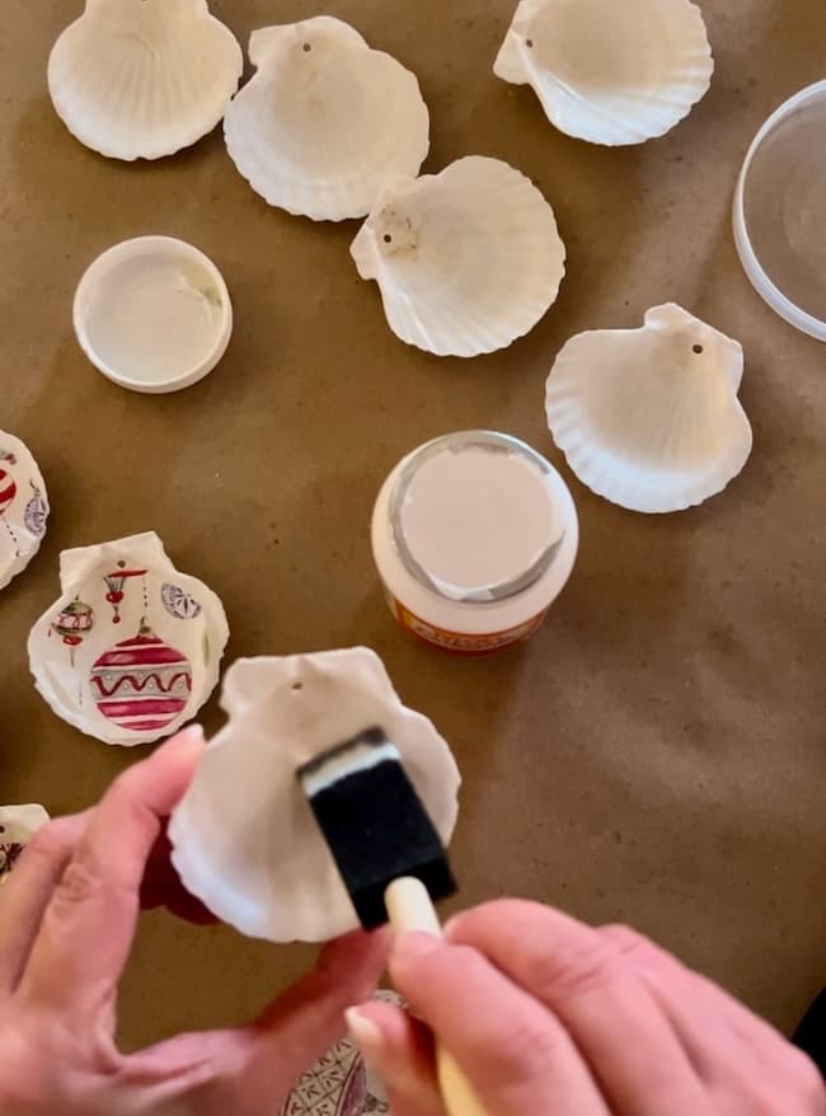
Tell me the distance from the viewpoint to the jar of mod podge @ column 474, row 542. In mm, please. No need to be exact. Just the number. 582
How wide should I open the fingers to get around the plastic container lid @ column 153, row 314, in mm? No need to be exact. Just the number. 62
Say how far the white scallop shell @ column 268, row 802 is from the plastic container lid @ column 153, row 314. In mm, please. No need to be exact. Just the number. 248
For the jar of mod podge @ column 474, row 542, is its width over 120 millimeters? no
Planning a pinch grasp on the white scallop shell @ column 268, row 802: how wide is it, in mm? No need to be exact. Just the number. 74
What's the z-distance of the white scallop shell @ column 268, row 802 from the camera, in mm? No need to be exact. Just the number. 516
